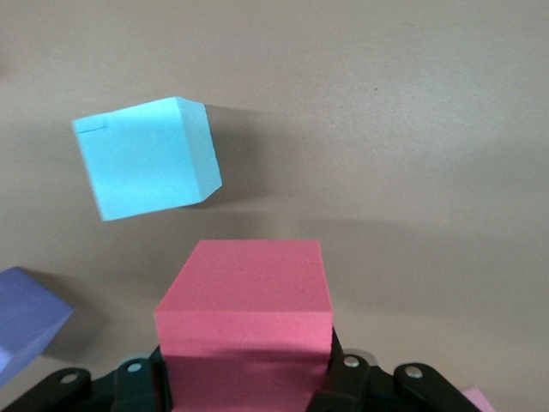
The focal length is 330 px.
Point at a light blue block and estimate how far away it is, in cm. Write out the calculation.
Position in the image: (147, 156)
Opposite edges: (136, 106), (160, 209)
Size in pixels = sqrt((160 - 136)^2 + (209 - 106)^2) = 106 px
True size ≈ 5.9 cm
Depth = focal length * true size / size in pixels = 330 * 5.9 / 106 = 18.4 cm
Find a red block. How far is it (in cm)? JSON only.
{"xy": [244, 300], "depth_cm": 11.7}
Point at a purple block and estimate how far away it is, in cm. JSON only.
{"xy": [27, 330], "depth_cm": 23.3}
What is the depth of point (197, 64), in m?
0.229
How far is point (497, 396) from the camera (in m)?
0.269
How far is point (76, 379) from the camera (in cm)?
10.3
